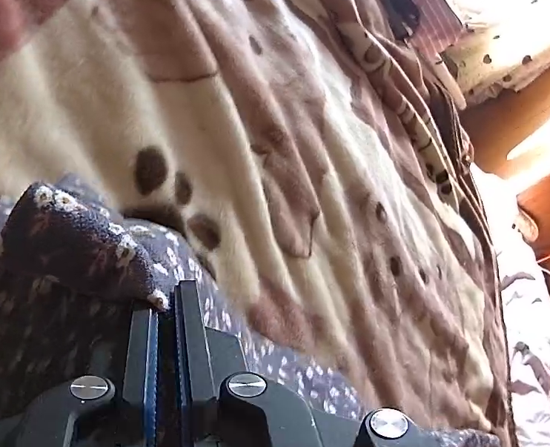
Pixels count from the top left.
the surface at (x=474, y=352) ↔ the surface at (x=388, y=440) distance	0.878 m
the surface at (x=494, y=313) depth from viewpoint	1.103 m
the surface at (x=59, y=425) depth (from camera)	0.066 m
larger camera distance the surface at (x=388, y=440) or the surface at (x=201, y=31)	the surface at (x=201, y=31)
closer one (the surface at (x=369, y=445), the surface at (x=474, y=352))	the surface at (x=369, y=445)
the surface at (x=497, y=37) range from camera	1.934 m
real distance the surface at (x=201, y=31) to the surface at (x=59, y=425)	0.470 m
